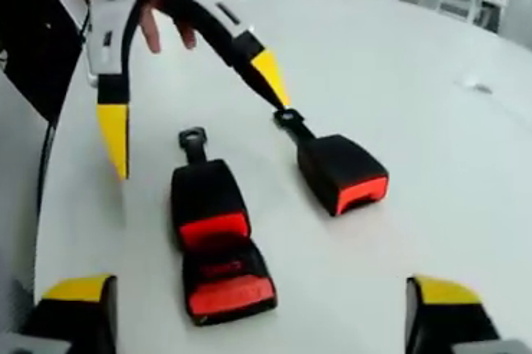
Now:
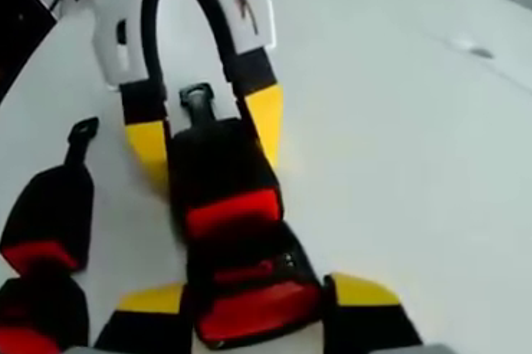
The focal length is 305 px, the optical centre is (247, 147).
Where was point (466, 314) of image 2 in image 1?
[488, 244]
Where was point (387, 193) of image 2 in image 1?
[431, 178]
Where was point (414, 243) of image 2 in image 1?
[452, 206]
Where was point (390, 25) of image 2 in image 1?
[408, 63]
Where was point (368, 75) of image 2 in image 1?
[402, 104]
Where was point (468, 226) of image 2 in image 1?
[480, 198]
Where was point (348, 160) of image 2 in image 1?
[404, 159]
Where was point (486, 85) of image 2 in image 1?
[483, 112]
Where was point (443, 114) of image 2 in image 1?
[456, 132]
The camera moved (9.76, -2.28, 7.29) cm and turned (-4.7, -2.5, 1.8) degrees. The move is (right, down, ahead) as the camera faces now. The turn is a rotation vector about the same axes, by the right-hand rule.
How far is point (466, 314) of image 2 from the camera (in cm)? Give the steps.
In image 1: (488, 244)
Lens distortion: too large to triangulate
Depth by eye ≈ 10.0 cm
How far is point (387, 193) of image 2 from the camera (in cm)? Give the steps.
In image 1: (431, 178)
Lens distortion: too large to triangulate
Depth by eye ≈ 16.1 cm
